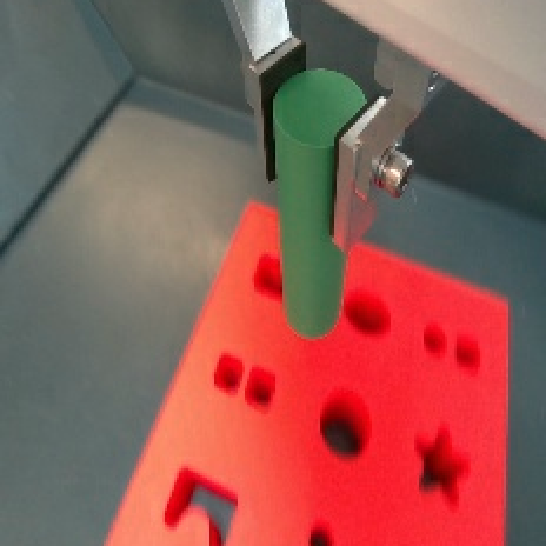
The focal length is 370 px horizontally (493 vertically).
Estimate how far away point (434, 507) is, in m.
0.231
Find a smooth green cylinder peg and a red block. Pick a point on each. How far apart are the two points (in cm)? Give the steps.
Smooth green cylinder peg: pixel (311, 109), depth: about 12.1 cm
Red block: pixel (380, 443), depth: about 24.6 cm
Offset across the image: about 13.8 cm
Depth offset = 24.6 - 12.1 = 12.5 cm
Distance = sqrt(offset across the image^2 + depth offset^2) = sqrt(13.8^2 + 12.5^2) = 18.6 cm
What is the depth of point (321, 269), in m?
0.156
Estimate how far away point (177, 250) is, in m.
0.367
